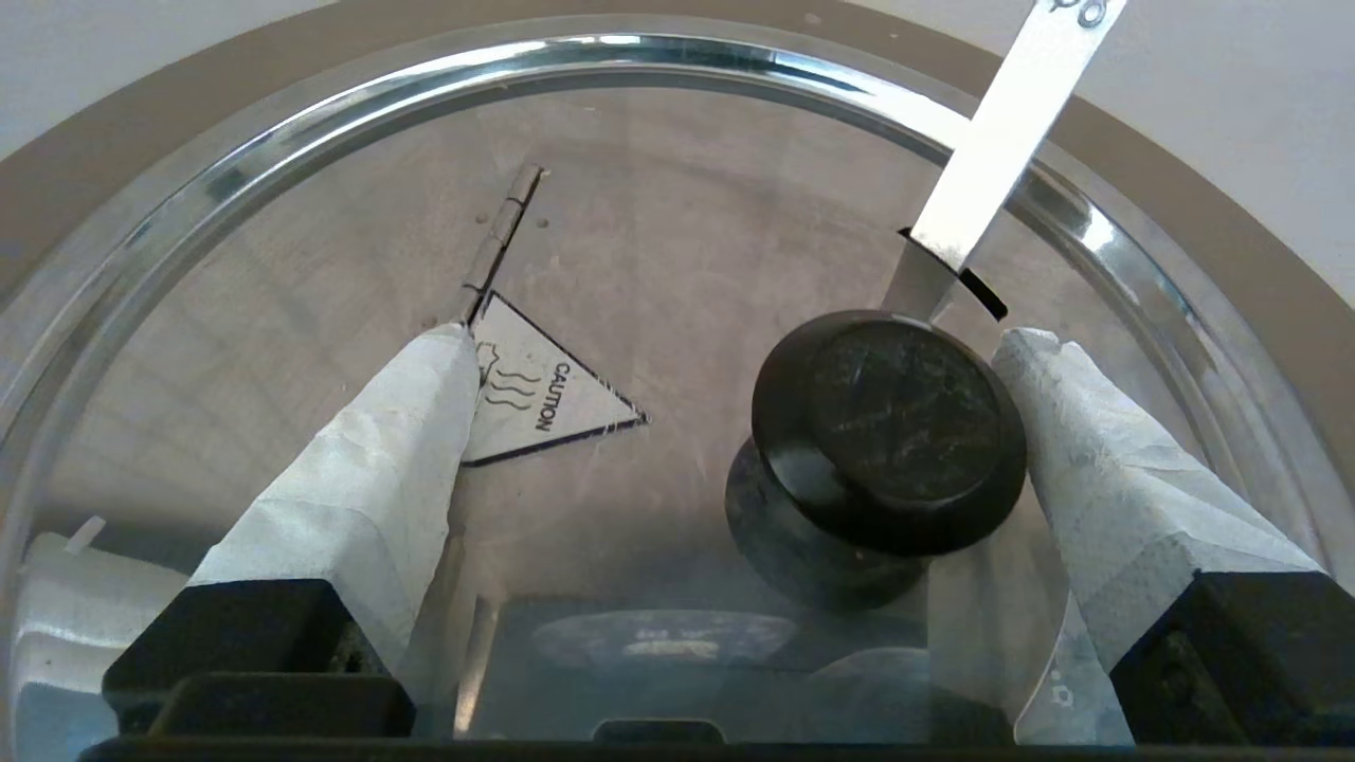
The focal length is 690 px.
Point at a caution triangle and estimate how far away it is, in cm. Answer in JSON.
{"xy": [547, 405], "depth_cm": 13.7}
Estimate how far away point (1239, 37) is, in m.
0.236
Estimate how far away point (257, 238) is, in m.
0.146
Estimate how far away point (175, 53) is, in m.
0.180
